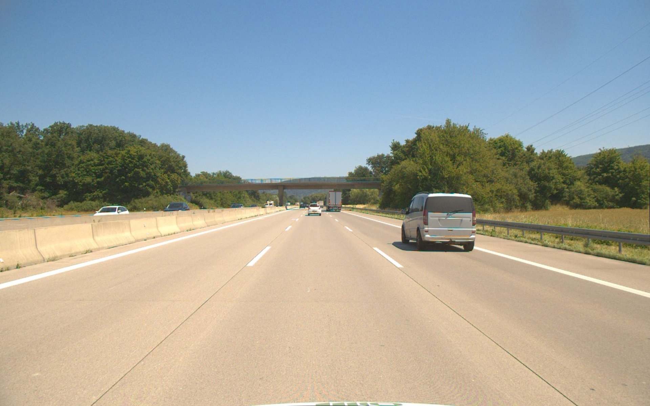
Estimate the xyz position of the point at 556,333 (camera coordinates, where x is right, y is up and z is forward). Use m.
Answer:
(2.71, -1.53, 6.57)

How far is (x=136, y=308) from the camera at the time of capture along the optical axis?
787 centimetres

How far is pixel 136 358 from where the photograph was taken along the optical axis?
5382 mm

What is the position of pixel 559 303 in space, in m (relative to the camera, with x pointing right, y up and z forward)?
(3.59, -1.55, 8.57)

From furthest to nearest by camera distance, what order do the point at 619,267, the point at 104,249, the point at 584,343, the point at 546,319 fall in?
1. the point at 104,249
2. the point at 619,267
3. the point at 546,319
4. the point at 584,343

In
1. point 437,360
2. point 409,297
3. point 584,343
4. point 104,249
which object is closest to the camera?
point 437,360

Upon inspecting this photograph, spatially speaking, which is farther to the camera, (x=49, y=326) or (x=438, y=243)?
(x=438, y=243)

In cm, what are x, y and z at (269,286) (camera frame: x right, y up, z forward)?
(-112, -154, 1015)

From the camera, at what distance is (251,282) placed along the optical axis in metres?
10.6

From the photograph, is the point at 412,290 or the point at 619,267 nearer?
the point at 412,290

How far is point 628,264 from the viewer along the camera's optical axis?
576 inches

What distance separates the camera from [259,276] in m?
11.3

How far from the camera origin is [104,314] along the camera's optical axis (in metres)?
7.46

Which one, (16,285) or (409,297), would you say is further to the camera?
(16,285)

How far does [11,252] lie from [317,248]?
9247mm

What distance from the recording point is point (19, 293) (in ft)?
29.9

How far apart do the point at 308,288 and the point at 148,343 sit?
423 centimetres

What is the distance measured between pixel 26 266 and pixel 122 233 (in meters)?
6.96

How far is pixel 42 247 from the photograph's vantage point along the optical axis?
1383cm

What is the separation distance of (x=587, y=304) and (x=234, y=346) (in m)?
5.73

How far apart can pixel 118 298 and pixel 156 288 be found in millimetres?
1105

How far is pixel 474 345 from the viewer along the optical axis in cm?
599

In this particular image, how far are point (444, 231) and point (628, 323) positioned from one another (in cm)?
974
